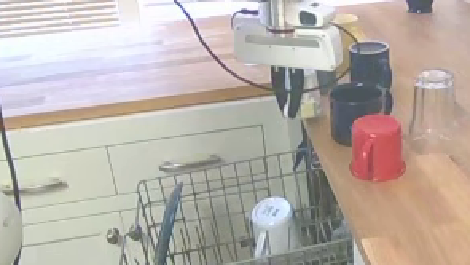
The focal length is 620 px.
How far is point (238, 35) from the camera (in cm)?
110.4
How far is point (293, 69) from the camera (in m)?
1.091
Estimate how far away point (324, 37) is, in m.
1.030
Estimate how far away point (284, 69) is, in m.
1.107
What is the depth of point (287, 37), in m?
1.069
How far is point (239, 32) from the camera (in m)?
1.100
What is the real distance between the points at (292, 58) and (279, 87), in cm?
6.7
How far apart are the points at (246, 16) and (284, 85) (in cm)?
13.8
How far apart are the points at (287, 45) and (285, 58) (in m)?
0.024
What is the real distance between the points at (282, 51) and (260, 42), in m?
0.045
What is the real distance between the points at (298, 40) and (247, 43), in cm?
10.0
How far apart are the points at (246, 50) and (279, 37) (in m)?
0.073
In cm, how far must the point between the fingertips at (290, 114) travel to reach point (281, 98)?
3.7
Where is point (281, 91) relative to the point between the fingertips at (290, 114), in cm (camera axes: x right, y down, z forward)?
-1.6, -4.0, -2.1
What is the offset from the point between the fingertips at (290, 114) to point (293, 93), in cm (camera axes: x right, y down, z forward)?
0.7, -3.7, -3.1
